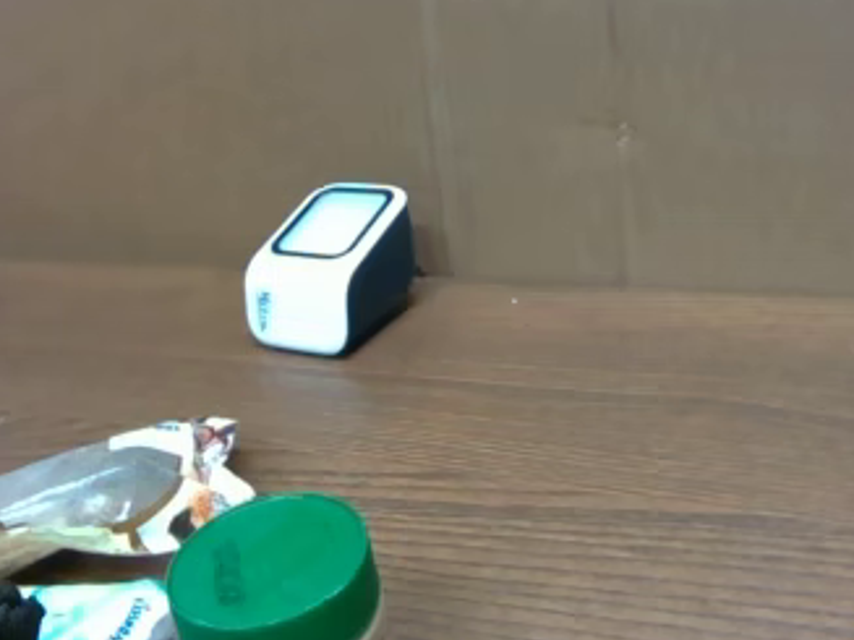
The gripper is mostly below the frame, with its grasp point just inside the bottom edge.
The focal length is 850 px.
Aligning the TCP with the green-lidded jar requires a shift to the left.
Looking down the gripper's axis, the fingertips are behind the green-lidded jar by 134 mm.
